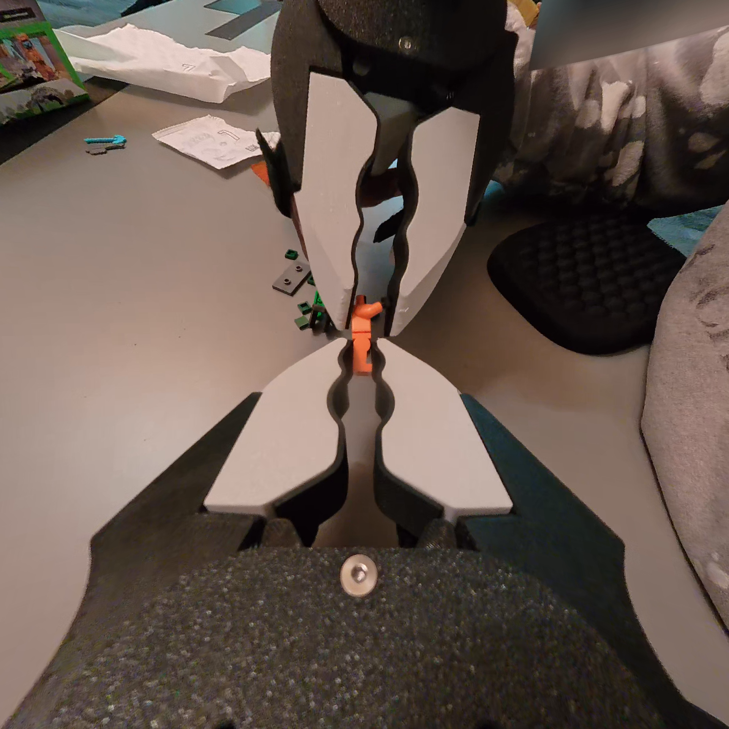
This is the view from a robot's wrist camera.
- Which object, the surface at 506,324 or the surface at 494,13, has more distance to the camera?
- The surface at 506,324
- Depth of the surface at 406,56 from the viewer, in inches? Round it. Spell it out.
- Four inches
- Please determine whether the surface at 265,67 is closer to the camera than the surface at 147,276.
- Nope
